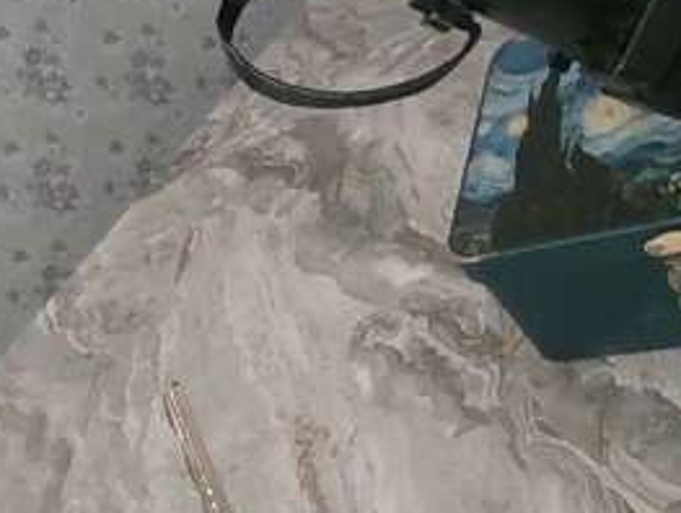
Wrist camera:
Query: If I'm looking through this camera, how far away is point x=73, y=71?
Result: I'd estimate 0.773 m.
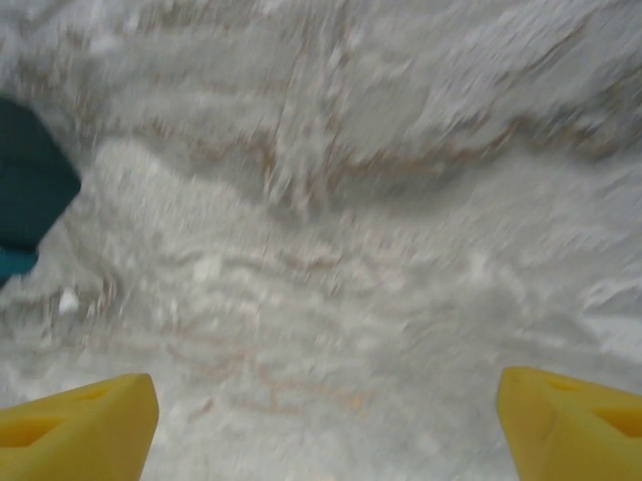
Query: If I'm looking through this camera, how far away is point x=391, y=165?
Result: I'd estimate 0.229 m.
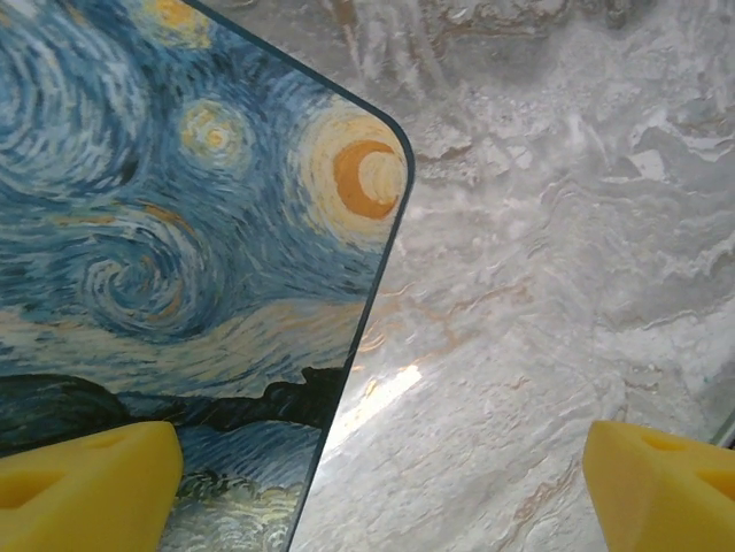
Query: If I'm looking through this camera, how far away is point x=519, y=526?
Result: I'd estimate 0.239 m.
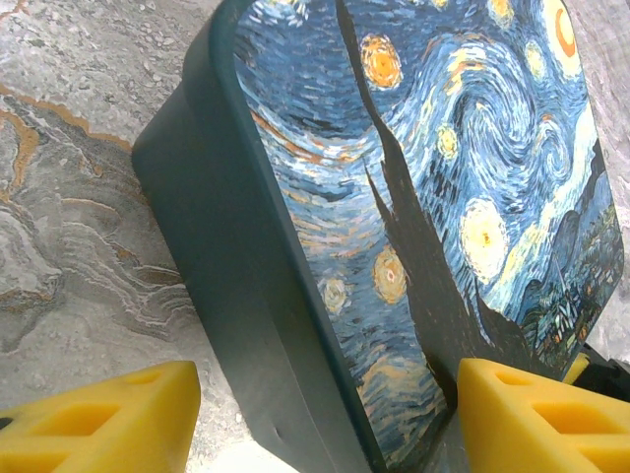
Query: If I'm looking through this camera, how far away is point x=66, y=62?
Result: I'd estimate 0.115 m.
